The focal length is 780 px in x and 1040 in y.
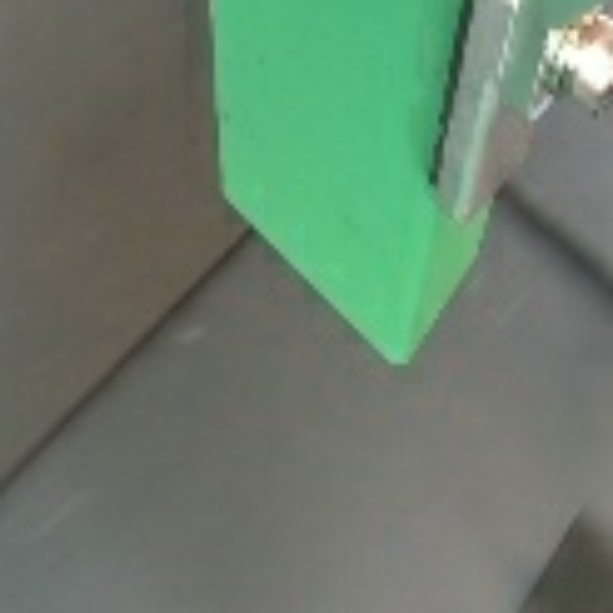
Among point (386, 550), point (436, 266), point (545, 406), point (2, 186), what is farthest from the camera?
point (545, 406)

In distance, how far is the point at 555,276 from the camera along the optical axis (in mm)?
458

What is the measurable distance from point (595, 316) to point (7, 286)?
317mm

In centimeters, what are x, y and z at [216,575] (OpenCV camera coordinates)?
(-4.2, 9.4, 37.9)

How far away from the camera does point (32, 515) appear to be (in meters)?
0.383

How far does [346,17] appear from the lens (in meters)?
0.138

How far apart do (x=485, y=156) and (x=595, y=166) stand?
35.0 centimetres

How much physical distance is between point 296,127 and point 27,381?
0.854 feet

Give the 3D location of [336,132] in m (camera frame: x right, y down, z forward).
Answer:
(0.006, -0.027, 0.158)

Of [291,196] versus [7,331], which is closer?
[291,196]

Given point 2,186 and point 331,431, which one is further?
point 331,431

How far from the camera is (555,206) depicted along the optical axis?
461mm

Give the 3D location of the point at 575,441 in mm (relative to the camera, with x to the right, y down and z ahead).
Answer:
(140, 52, 418)

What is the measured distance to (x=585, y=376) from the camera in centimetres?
43.4

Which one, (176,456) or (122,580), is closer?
(122,580)

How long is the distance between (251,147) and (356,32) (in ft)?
0.164

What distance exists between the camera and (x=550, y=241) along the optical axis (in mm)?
468

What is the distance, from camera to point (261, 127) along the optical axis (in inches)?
6.92

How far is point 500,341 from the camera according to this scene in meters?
0.439

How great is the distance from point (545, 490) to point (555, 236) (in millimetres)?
120

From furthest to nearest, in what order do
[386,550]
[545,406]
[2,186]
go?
[545,406] → [386,550] → [2,186]

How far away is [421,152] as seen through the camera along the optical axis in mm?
146
